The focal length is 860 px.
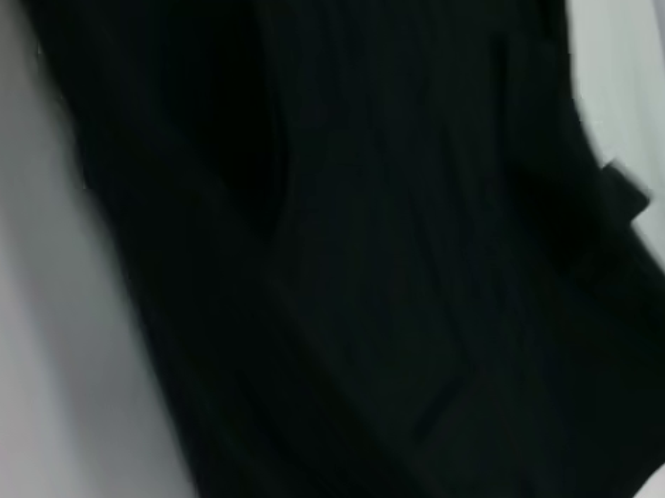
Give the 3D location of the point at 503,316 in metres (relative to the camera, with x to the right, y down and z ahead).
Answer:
(0.088, 0.035, 0.450)

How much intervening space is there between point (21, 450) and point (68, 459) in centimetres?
1.3

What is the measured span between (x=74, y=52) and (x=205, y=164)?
53 mm

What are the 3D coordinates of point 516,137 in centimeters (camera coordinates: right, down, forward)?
(10.3, -6.3, 49.1)

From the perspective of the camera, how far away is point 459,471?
388 millimetres

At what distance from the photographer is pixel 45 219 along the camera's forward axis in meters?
0.209

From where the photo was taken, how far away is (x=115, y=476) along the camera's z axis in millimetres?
213

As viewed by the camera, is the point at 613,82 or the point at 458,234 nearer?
the point at 458,234

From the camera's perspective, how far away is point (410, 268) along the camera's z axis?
1.229ft

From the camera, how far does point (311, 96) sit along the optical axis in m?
0.323

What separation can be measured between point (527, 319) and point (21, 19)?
335 mm

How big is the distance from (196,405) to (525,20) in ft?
1.224

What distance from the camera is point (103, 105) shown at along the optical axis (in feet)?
0.738

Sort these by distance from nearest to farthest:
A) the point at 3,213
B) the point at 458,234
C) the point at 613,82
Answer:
1. the point at 3,213
2. the point at 458,234
3. the point at 613,82

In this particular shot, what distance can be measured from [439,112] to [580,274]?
0.603 feet

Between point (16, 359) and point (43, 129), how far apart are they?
0.058 meters

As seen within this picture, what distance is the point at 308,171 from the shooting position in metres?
0.315

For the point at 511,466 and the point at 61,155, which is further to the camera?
the point at 511,466

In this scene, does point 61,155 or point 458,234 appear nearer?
point 61,155

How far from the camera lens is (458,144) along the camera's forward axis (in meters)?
0.425

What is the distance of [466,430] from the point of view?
1.315ft

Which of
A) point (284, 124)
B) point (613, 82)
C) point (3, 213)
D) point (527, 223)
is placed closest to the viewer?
point (3, 213)

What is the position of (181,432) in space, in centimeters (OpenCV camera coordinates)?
(-4.2, 5.1, 23.6)
